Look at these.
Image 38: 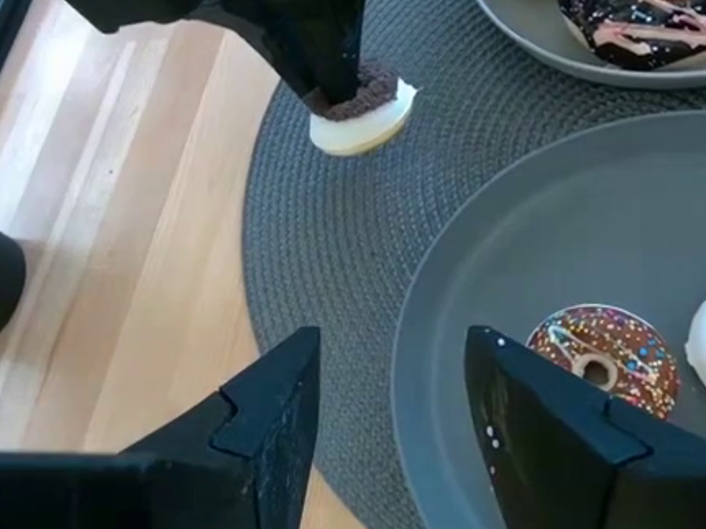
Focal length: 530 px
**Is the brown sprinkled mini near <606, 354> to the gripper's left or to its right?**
right

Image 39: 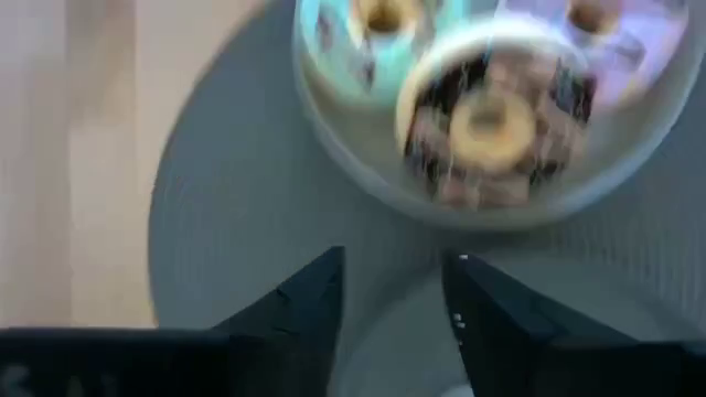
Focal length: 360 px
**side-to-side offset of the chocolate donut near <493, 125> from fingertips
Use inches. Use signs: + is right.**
1.9

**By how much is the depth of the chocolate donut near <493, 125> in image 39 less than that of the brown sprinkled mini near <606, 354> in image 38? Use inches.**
1.1

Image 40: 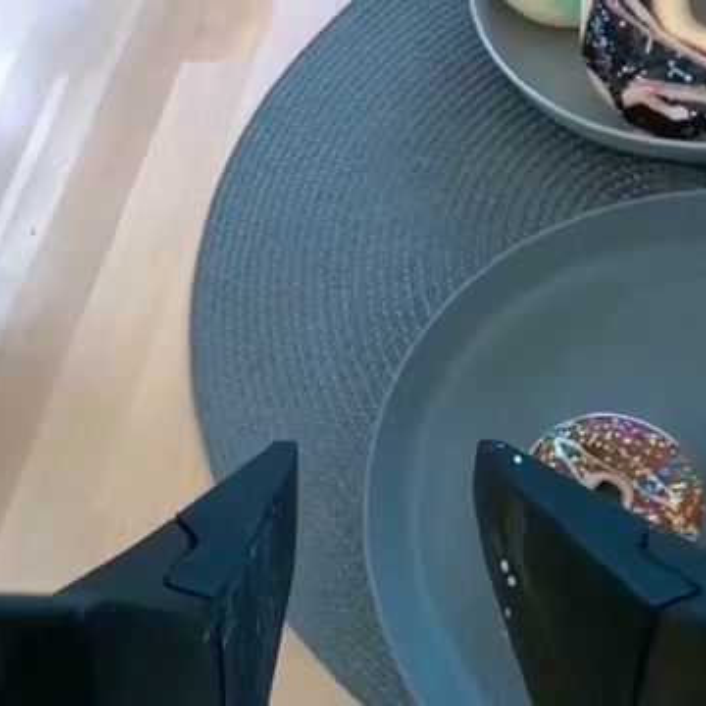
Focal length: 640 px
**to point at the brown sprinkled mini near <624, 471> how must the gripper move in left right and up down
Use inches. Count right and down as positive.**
(3.2, 1.5)

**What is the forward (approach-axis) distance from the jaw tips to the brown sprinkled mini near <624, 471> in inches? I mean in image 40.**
2.5

